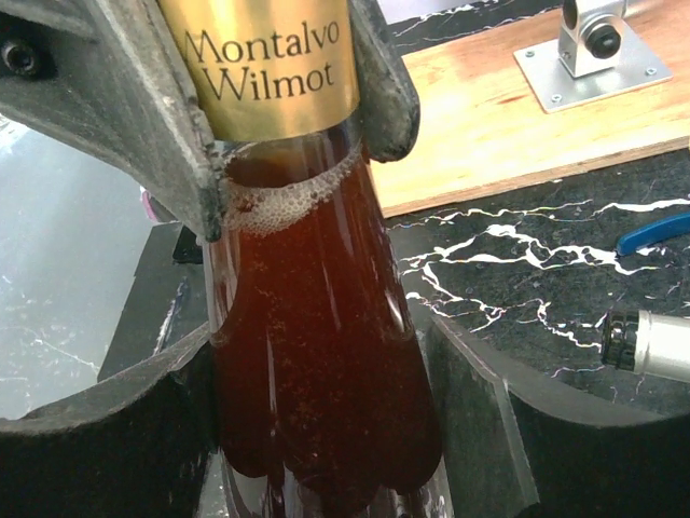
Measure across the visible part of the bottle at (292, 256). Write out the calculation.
Actual size: about 4.1 cm
Endpoints: (205, 268), (389, 243)
Apparent size = sqrt((389 - 205)^2 + (268 - 243)^2) = 186 px
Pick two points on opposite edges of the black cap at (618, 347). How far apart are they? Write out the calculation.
Actual size: about 2.5 cm
Endpoints: (616, 368), (622, 312)
Apparent size = sqrt((622 - 616)^2 + (368 - 312)^2) = 56 px
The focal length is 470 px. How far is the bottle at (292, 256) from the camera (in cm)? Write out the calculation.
Depth = focal length * actual size / apparent size = 470 * 4.1 / 186 = 10.4 cm
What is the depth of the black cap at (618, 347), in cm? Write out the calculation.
Depth = focal length * actual size / apparent size = 470 * 2.5 / 56 = 21.0 cm
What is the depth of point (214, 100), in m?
0.07
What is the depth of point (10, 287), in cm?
51.4
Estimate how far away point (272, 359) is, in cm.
9.8
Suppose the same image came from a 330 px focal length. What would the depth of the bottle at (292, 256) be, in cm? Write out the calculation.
Depth = focal length * actual size / apparent size = 330 * 4.1 / 186 = 7.3 cm
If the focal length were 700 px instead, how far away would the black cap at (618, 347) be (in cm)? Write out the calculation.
Depth = focal length * actual size / apparent size = 700 * 2.5 / 56 = 31.2 cm
